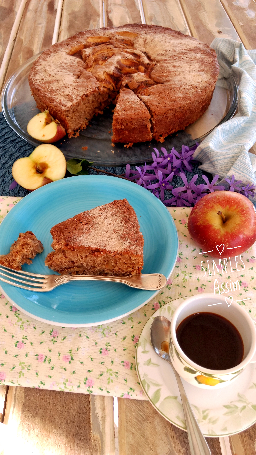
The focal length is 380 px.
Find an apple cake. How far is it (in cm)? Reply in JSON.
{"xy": [134, 68], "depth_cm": 57.6}
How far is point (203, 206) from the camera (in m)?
0.378
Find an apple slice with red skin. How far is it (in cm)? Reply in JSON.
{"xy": [39, 167], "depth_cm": 45.5}
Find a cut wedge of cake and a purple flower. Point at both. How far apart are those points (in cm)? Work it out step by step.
Cut wedge of cake: at (99, 242), depth: about 35.3 cm
Purple flower: at (187, 186), depth: about 42.7 cm
Offset across the image: about 11.1 cm
Depth offset = 42.7 - 35.3 = 7.4 cm
Straight-line distance = sqrt(offset across the image^2 + depth offset^2) = sqrt(11.1^2 + 7.4^2) = 13.3 cm
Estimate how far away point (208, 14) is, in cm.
72.2
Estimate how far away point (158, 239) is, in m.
0.369
